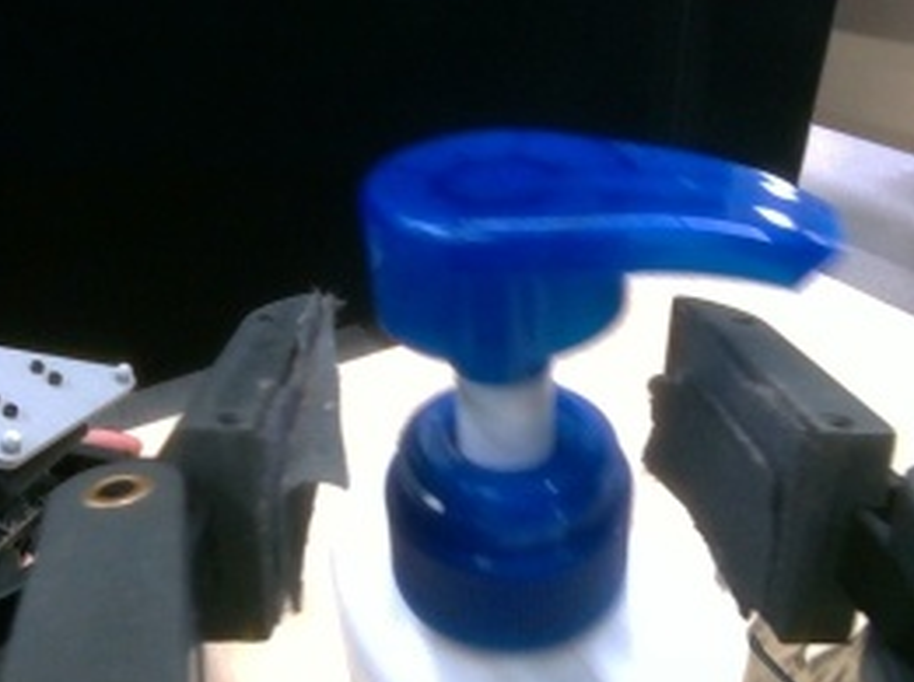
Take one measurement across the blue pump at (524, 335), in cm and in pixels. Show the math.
Physical size ≈ 6.3 cm
Opposite edges: (393, 544), (643, 147)
Apparent size = √((643 − 393)² + (544 − 147)²) = 469 px
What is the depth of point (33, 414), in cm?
24.7
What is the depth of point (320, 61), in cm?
111.8
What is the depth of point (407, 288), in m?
0.082
